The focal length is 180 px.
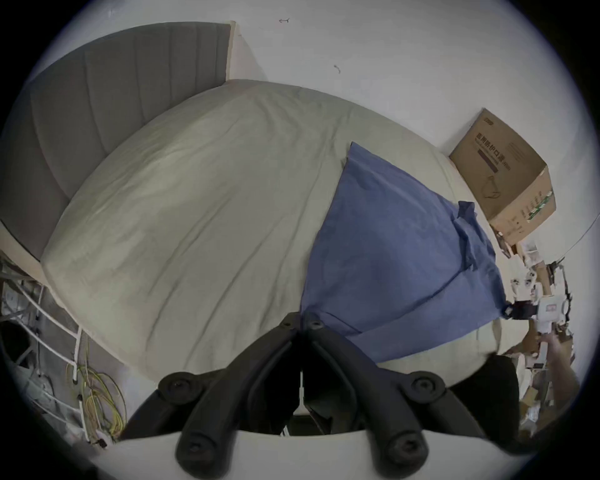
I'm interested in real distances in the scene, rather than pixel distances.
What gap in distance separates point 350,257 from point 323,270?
4.8cm

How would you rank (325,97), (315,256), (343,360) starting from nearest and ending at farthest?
(343,360)
(315,256)
(325,97)

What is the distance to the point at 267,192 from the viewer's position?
0.27 meters

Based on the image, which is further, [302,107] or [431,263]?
[302,107]

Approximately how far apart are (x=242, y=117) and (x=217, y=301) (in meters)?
0.47

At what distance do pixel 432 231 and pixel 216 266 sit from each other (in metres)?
0.43

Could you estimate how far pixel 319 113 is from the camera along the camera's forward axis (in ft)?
1.69

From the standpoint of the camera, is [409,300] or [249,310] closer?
[249,310]

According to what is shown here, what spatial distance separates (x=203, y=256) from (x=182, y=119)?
1.505 ft

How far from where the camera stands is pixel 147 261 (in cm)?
17.6

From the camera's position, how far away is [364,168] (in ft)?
1.21

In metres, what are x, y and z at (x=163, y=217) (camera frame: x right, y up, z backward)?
(-0.200, 0.034, -0.209)

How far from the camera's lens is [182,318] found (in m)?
0.16

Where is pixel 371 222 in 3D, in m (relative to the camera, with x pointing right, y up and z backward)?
(0.124, 0.031, -0.293)

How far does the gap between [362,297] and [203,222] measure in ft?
0.80

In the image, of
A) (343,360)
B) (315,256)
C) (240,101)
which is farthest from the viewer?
(240,101)

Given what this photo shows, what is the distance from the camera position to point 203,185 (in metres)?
0.25

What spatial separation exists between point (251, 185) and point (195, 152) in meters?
0.16

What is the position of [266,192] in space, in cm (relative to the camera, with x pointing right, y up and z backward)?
(-5.4, 7.8, -27.3)

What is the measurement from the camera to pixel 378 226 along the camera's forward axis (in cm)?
29.4

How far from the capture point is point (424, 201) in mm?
377

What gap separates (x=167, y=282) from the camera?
172mm

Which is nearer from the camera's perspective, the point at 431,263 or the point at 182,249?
the point at 182,249
